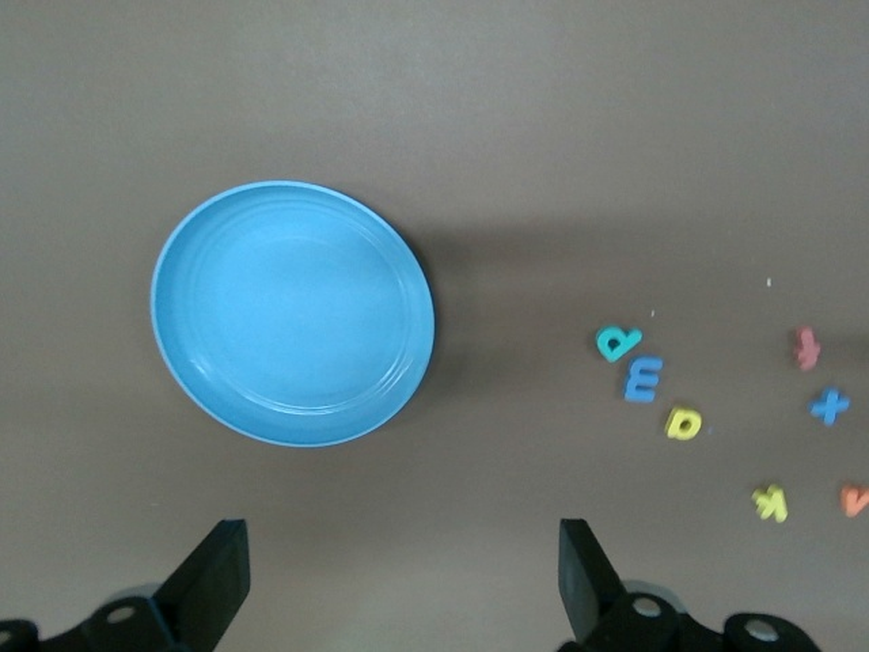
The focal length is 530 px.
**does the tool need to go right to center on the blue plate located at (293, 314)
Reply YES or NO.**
NO

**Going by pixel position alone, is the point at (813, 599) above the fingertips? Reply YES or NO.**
NO

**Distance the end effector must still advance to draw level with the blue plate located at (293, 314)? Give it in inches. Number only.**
9.0

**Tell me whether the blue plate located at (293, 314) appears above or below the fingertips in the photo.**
above

